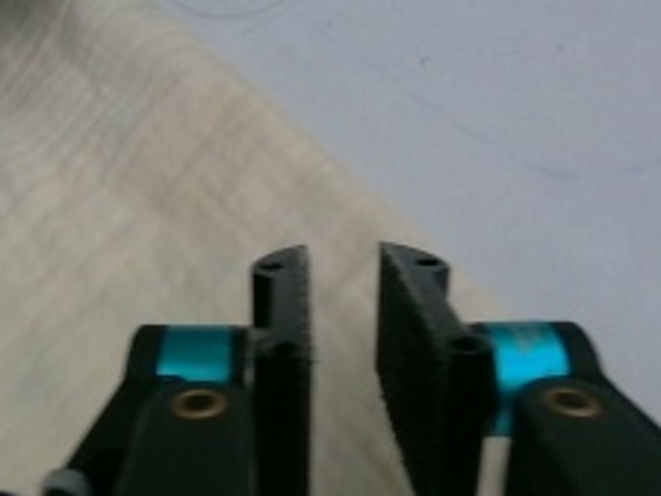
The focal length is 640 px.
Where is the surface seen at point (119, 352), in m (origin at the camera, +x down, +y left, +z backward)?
(0.027, 0.054, -0.158)

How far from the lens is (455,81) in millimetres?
200

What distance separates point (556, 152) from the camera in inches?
7.09

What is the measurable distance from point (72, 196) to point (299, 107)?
75mm

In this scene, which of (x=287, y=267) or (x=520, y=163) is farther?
(x=520, y=163)

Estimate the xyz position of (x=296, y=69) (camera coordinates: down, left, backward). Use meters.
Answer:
(-0.058, 0.012, -0.211)

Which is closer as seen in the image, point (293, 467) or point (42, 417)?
point (293, 467)

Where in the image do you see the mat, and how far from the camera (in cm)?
[612,87], 19.1 cm

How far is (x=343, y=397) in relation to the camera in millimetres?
130

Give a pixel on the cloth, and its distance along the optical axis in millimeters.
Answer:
(22, 264), 178 millimeters

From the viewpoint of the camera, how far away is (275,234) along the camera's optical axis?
168 millimetres

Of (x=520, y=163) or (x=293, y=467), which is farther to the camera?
(x=520, y=163)

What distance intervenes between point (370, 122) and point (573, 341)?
12.5cm

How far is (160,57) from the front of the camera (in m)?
0.205

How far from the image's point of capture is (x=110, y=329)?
0.532ft

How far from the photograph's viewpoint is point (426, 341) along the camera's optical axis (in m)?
0.081

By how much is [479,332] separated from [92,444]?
4.7cm

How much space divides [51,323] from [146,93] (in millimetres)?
80

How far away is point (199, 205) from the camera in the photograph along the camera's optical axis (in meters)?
0.178
